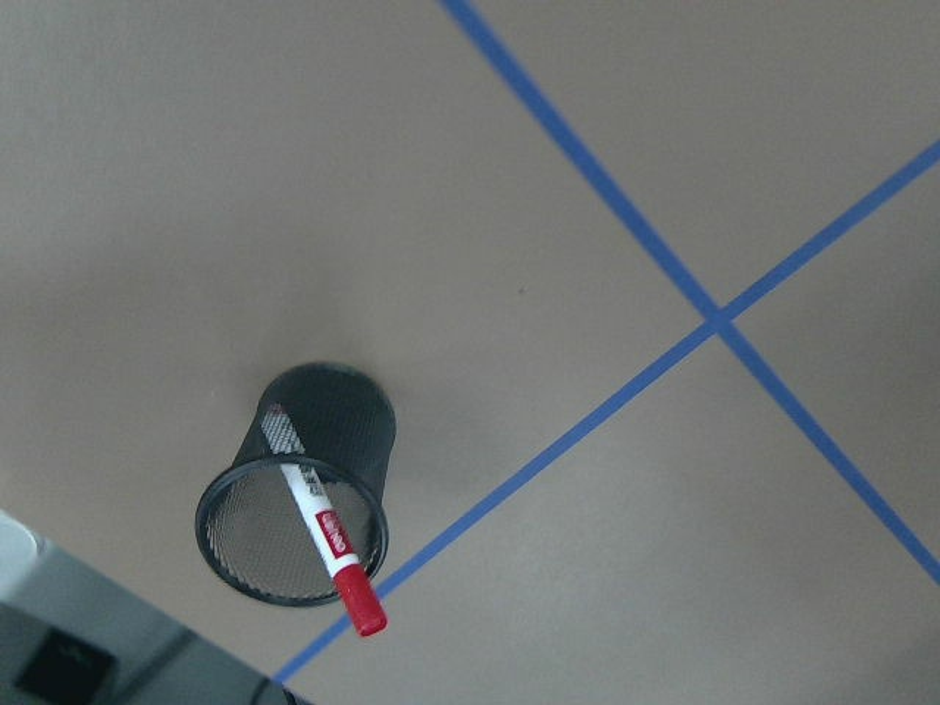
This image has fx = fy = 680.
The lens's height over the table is 36.2 centimetres.
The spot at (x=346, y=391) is 2.6 centimetres above the table.
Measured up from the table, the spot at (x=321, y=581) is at 9.2 centimetres.
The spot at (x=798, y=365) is 0.0 centimetres above the table.
